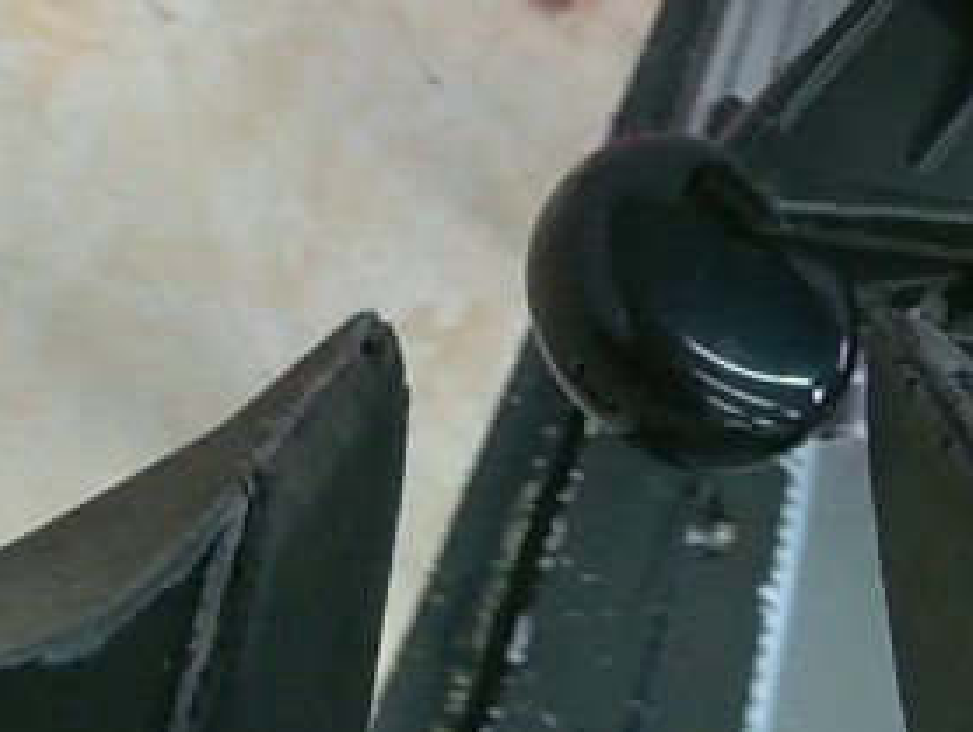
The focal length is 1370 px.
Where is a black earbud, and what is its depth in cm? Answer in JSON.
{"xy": [694, 334], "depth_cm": 17.6}
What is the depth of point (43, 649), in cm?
6.3
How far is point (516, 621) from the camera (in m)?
0.473
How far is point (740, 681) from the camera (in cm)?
53.6
